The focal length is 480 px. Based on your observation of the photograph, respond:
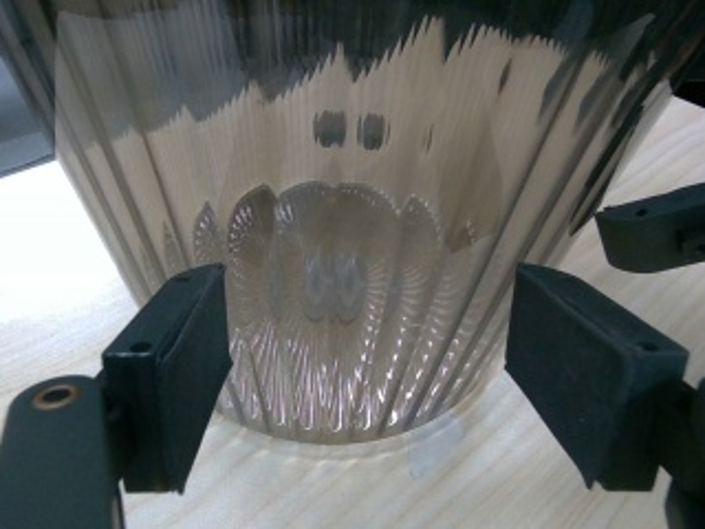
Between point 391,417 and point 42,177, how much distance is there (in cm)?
26.4

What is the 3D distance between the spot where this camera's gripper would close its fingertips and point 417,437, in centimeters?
10.3

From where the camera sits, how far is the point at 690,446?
64 millimetres

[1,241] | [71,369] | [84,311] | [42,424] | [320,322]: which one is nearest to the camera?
[42,424]

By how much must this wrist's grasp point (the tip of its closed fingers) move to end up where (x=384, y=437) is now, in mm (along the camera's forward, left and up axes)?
(68, -7, -58)

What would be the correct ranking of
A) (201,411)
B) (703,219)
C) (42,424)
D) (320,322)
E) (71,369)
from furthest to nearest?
(71,369)
(703,219)
(320,322)
(201,411)
(42,424)

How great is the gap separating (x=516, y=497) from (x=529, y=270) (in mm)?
123

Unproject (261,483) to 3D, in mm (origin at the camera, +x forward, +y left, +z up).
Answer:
(176, 34, -82)

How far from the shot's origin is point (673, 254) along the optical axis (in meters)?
0.141

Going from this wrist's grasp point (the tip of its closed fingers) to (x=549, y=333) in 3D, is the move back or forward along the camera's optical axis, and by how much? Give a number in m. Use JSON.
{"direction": "back", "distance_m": 0.027}

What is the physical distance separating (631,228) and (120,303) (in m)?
0.214

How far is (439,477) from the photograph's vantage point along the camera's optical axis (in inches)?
7.20

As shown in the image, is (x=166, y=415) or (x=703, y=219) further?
(x=703, y=219)

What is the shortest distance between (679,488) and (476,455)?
13.2cm

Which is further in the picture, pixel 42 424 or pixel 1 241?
pixel 1 241

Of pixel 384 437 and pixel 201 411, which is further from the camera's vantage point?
pixel 384 437

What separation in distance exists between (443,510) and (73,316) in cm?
18.4

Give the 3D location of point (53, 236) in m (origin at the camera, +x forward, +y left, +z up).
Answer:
(0.256, 0.165, 0.015)

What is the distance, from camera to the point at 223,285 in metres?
0.094

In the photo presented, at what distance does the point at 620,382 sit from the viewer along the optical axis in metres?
0.069

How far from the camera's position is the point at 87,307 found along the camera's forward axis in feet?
0.737

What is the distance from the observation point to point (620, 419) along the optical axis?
2.77 inches

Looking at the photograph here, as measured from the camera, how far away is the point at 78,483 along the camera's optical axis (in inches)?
1.92

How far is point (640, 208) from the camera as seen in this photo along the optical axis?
141 mm

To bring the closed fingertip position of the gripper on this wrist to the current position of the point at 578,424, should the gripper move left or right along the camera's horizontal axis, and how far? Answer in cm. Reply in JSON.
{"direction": "right", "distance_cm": 3.2}

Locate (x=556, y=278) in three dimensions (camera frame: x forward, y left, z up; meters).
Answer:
(0.091, -0.038, -0.003)

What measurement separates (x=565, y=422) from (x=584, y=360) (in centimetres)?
1.3
